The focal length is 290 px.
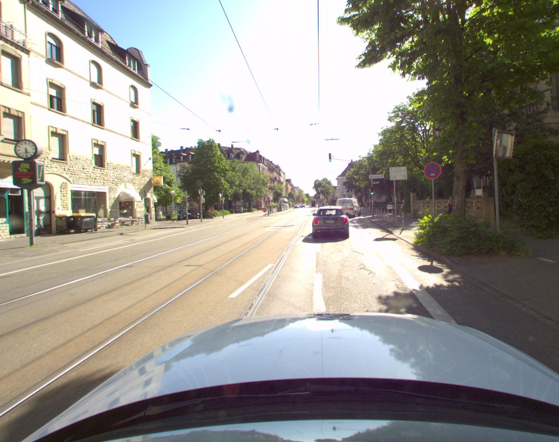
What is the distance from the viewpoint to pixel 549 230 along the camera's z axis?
8.45 metres

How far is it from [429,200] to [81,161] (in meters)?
26.5

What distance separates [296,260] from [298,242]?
3.69 metres

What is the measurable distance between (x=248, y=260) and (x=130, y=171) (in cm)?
2721

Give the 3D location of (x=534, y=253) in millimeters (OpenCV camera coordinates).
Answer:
(6361, 831, 6358)

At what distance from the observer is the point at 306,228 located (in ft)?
57.3

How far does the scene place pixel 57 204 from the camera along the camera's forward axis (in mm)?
23052

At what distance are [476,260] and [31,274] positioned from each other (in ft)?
37.0

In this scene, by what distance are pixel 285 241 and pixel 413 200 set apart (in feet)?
49.5

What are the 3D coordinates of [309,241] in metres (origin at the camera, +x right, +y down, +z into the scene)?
(1.29, 0.80, 11.71)

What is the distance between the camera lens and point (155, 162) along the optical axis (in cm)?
4058

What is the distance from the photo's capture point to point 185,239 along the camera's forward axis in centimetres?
1572

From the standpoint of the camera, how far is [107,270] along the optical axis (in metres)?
8.39

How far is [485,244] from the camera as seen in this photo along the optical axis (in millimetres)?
6999

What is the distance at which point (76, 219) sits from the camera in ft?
74.9

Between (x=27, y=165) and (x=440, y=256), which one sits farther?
(x=27, y=165)

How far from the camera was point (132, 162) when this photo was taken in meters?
31.9

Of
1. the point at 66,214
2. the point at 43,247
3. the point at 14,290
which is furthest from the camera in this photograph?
the point at 66,214

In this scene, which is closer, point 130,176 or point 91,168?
point 91,168

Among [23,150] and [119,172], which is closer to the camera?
[23,150]

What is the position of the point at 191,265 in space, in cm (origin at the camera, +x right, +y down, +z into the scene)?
(-214, 110, 800)

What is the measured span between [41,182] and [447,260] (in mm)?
18536

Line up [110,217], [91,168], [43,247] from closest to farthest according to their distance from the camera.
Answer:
[43,247], [91,168], [110,217]
